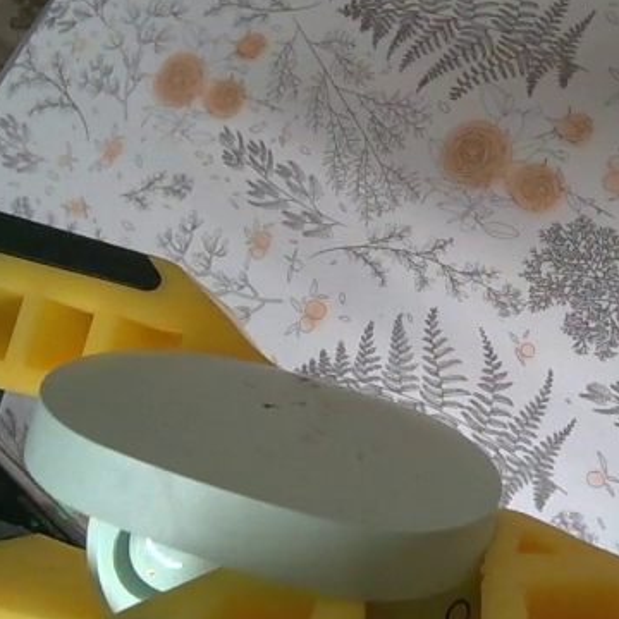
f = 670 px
Is 2.2 in more than the distance from the fingertips to the lid at x=274, y=473? Answer yes or no.

Yes

